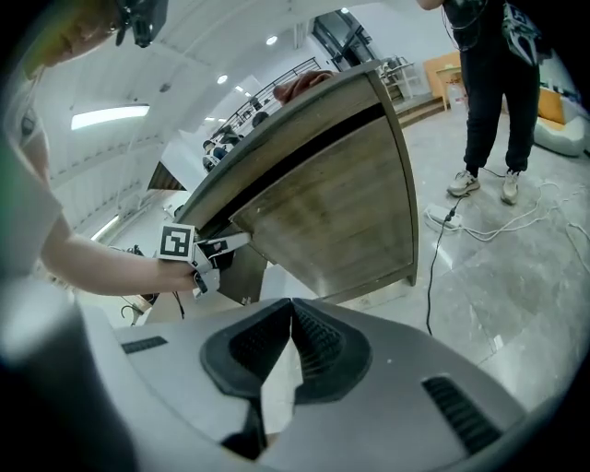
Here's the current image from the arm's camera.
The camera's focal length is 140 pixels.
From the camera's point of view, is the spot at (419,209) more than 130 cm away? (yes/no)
No.
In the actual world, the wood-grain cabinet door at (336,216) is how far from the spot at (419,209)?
Roughly 79.0 cm in a straight line.
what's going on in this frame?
A gripper camera looks out at a tilted-looking wooden cabinet in a bright room, with a person's arm wearing a tagged device reaching toward it and someone else standing on the right.
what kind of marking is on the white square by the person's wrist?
It has a black and white blocky fiducial-style marker on it.
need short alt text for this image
Gripper's view of a wooden cabinet
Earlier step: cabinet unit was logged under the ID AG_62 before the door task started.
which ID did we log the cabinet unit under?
The cabinet unit was logged under AG_62.
